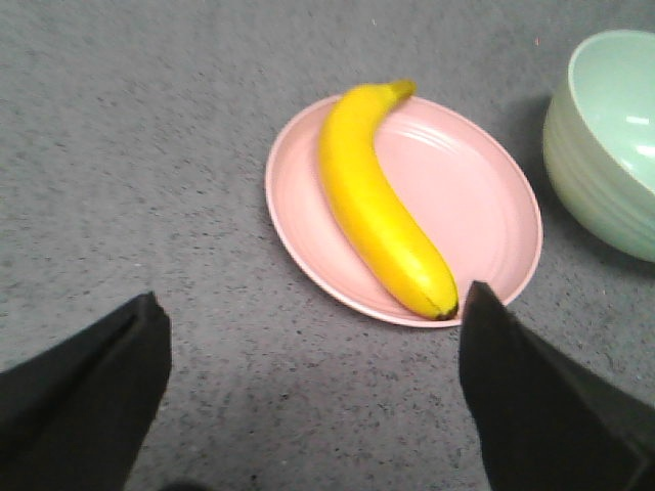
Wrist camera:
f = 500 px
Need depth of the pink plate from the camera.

388 millimetres

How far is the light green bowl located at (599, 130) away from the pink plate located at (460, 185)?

151 millimetres

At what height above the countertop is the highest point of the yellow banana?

44 millimetres

